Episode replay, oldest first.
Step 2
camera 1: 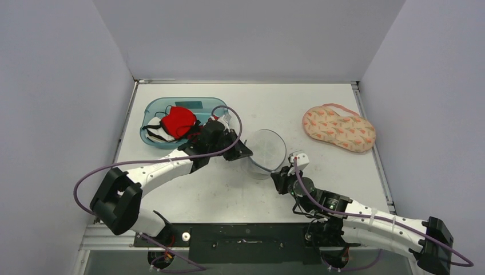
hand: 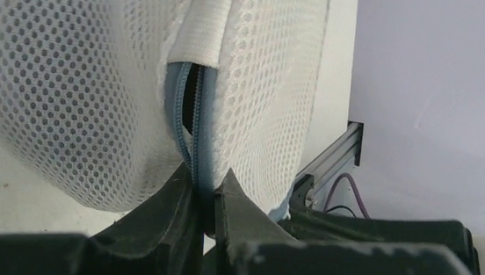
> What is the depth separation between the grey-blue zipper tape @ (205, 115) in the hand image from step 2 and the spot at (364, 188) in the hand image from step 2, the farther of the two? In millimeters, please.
674 millimeters
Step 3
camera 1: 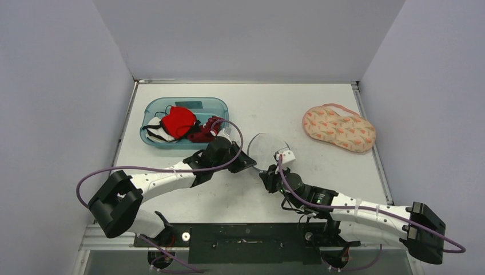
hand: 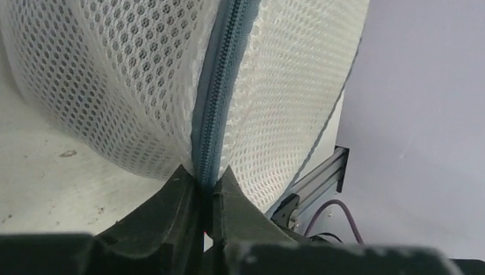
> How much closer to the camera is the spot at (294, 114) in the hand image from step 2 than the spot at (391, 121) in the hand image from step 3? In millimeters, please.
467 millimeters
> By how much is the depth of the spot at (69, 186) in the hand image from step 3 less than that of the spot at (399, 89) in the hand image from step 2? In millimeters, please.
441 millimeters
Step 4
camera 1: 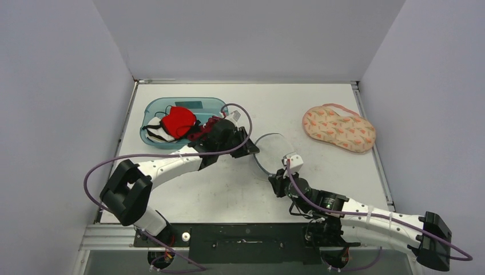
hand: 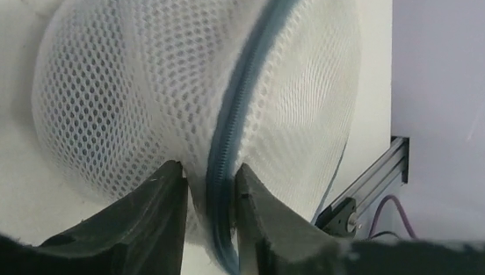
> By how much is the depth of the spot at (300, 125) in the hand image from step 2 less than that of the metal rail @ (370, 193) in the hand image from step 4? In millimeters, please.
410 millimeters
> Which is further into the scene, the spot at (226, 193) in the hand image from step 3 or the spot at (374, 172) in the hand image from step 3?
the spot at (374, 172) in the hand image from step 3
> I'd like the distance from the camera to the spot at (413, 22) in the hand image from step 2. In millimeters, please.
619 millimeters
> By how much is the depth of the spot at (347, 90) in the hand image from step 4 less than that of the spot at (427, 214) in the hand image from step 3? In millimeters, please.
466 millimeters
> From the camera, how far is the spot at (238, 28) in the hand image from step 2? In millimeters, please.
120 millimeters
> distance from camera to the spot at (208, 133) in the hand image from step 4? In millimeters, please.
128 millimeters
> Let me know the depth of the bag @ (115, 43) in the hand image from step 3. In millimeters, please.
117 millimeters
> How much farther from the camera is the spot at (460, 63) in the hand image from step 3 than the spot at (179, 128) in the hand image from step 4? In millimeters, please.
455 millimeters
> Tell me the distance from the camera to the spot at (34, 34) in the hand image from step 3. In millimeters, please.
141 millimeters
